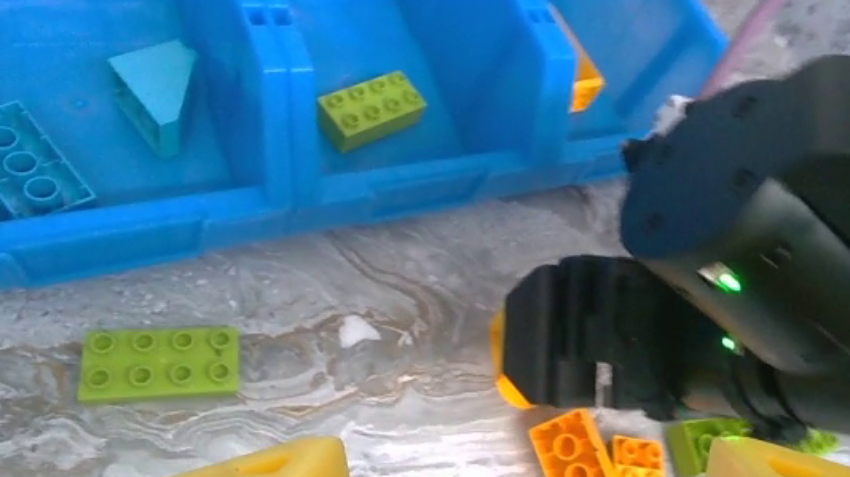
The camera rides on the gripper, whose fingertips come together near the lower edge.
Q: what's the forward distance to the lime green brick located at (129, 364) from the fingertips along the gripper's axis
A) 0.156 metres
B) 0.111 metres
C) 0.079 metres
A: A) 0.156 metres
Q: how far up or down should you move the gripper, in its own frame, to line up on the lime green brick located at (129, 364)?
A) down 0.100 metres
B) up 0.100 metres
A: A) down 0.100 metres
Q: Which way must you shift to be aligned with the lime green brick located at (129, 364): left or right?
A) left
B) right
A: A) left
